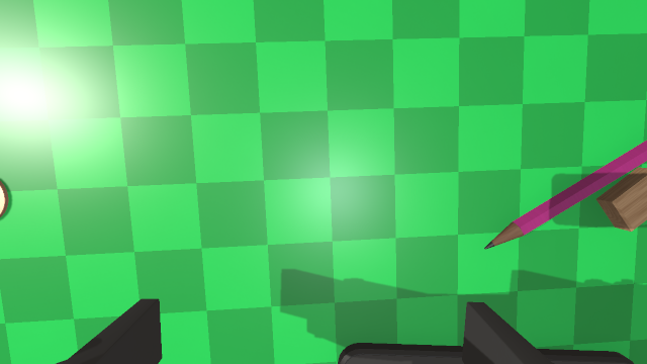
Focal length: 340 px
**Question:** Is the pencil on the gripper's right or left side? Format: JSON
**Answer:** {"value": "right"}

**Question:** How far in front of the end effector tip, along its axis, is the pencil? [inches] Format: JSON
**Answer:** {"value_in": 1.9}

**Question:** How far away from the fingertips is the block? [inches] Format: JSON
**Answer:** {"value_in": 6.1}

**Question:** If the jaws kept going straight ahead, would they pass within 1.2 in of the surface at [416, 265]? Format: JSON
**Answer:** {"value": false}

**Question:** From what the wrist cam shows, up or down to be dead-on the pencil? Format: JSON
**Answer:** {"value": "up"}

